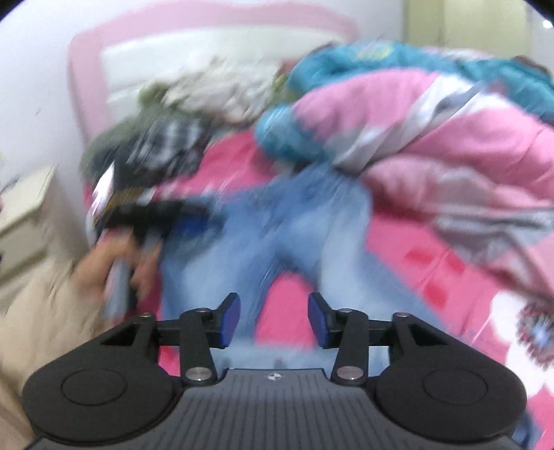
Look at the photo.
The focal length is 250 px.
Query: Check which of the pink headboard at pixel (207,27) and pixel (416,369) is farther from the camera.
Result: pink headboard at pixel (207,27)
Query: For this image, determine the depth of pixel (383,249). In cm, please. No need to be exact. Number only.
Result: 33
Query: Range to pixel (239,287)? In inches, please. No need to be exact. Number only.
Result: 11
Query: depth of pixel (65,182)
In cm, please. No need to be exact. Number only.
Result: 71
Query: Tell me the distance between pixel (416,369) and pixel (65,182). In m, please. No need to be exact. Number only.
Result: 1.07
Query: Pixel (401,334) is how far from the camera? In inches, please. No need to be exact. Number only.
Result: 3
